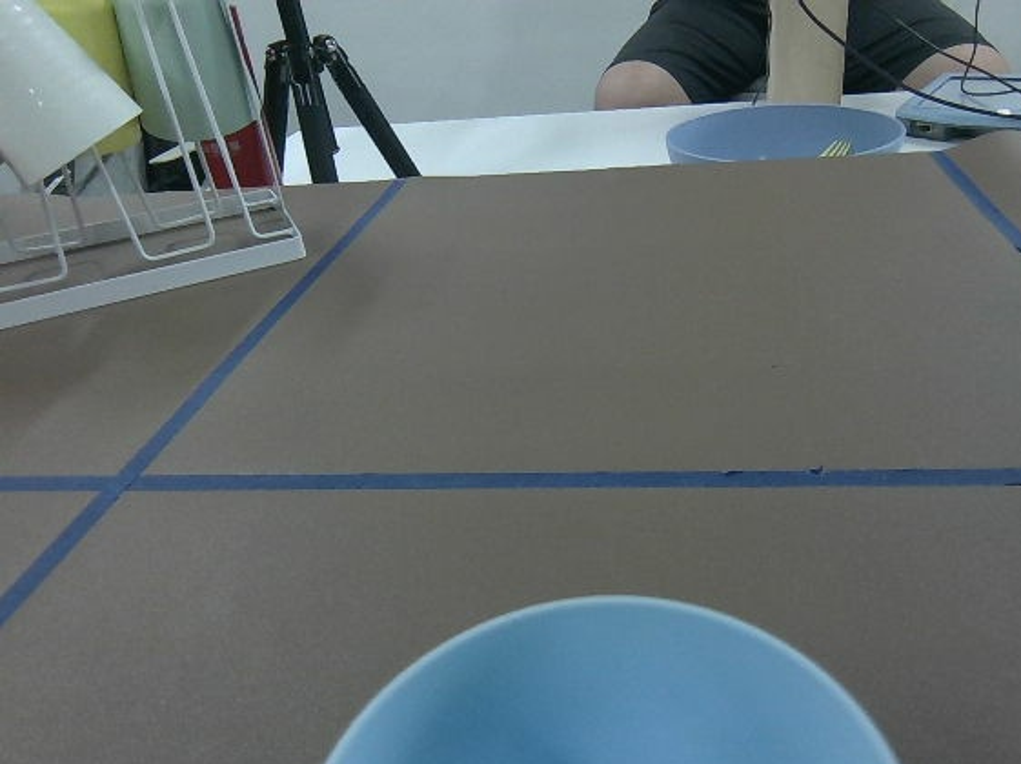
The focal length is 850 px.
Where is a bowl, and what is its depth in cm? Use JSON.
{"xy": [585, 735], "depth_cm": 14.1}
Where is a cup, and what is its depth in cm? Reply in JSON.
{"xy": [62, 104], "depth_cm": 43.6}
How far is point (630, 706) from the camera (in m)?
0.139
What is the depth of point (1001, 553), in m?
0.262
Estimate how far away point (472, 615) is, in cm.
25.8
